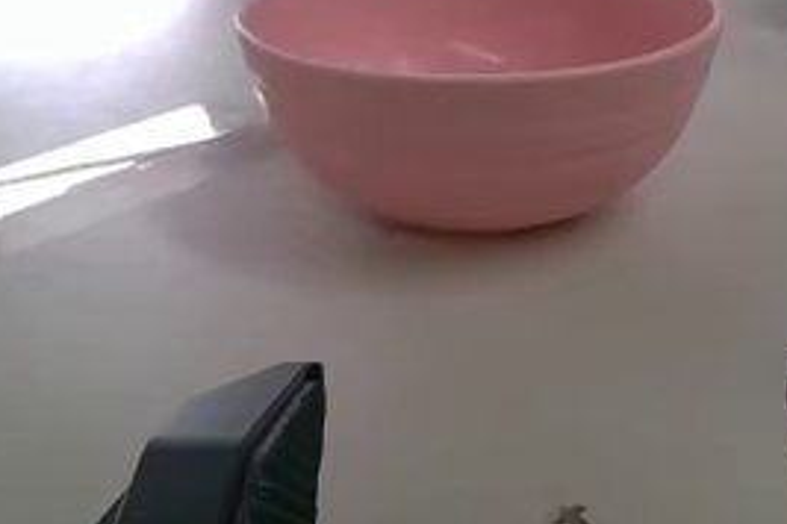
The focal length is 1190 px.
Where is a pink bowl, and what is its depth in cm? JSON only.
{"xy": [582, 83], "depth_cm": 26.5}
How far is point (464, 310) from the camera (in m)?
0.28
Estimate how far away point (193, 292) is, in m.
0.30
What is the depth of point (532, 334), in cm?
27.3
